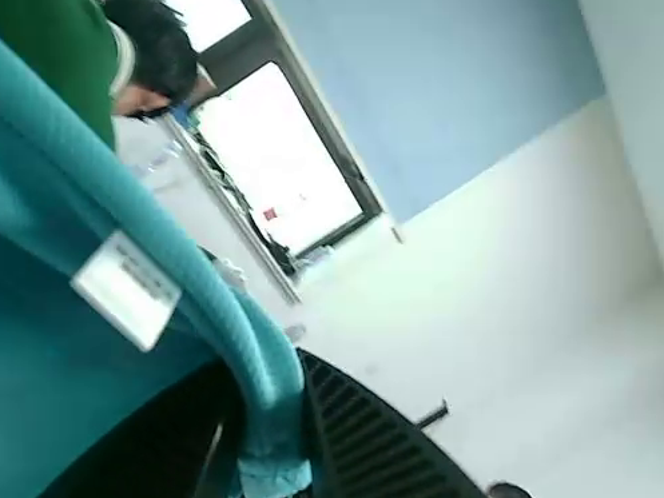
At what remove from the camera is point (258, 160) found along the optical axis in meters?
2.30

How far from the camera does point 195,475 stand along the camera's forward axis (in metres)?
0.09

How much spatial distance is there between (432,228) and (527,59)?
69.8cm

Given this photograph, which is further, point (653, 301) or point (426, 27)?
point (653, 301)

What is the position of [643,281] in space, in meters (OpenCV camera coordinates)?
(1.325, 0.138, 2.613)

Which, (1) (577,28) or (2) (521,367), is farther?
(2) (521,367)

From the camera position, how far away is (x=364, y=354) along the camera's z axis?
103.10 inches

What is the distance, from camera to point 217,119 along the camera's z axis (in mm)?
2214

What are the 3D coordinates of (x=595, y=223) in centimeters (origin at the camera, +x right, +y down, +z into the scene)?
(106.6, -10.2, 248.8)

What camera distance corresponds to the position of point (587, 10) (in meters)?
2.11

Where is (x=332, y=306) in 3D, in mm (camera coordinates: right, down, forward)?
(0, 241, 2513)

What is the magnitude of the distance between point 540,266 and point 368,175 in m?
0.85

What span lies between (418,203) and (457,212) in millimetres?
179

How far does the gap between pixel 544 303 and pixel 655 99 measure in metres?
0.94

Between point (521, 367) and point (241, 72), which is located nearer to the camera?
point (241, 72)

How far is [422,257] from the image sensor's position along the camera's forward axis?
97.28 inches

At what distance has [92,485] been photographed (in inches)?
3.47

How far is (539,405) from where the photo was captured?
2.58 metres

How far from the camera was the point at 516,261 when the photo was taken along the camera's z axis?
252.1cm

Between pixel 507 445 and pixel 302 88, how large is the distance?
5.507ft

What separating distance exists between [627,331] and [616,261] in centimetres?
30.9
